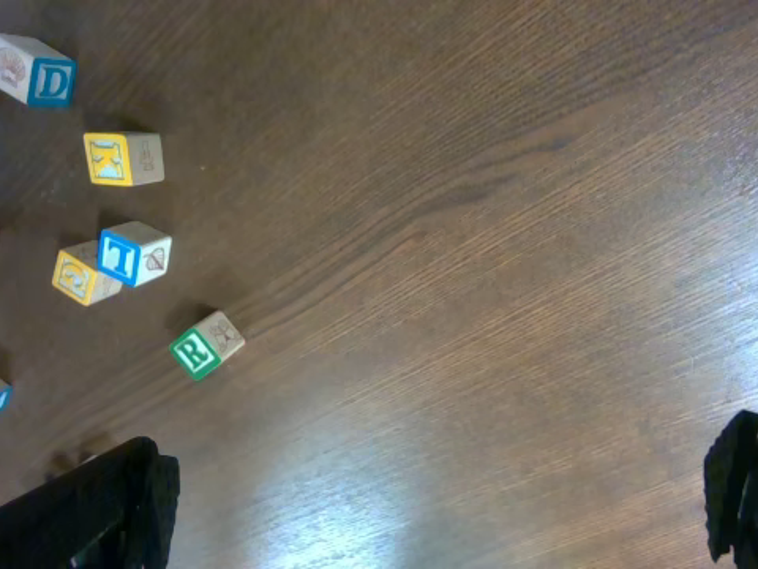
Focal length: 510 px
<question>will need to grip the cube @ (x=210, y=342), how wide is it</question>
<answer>3.0 cm</answer>
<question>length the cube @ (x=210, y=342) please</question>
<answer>4.3 cm</answer>
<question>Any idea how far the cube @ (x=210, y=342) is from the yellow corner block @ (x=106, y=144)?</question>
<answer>13.6 cm</answer>
